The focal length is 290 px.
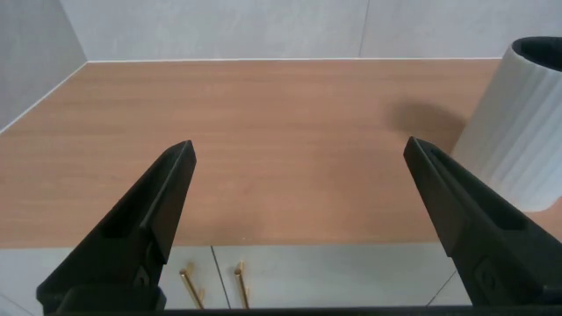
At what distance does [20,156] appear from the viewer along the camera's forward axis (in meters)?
0.49

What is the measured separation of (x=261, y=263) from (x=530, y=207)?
39.1cm

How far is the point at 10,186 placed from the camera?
44.2 centimetres

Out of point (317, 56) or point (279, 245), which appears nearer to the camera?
point (279, 245)

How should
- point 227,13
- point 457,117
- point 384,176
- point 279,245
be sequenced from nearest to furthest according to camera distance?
point 279,245, point 384,176, point 457,117, point 227,13

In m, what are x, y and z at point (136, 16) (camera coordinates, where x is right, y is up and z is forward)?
(-0.371, 0.371, 0.724)

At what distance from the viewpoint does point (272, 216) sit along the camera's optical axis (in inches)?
15.72

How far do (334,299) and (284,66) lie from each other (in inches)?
22.90

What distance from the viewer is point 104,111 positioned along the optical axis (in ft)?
1.98

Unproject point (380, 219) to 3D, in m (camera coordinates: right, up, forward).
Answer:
(0.140, -0.082, 0.397)

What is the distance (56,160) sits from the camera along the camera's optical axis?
0.49 meters

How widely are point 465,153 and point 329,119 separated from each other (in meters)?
0.25

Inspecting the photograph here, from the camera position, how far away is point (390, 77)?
2.393 ft

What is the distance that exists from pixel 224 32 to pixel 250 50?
84 millimetres

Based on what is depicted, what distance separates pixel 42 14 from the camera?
656mm

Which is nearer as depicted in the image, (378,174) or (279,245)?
(279,245)

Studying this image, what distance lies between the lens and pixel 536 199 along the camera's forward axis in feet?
1.30

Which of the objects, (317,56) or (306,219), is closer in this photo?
(306,219)

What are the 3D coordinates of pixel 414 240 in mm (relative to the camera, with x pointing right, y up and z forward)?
(177, -106, 372)

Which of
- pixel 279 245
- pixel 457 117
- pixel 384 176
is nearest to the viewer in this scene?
pixel 279 245

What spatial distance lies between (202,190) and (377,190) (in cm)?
26.7

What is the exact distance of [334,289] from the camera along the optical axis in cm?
48.8

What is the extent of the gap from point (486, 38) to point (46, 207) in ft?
3.53
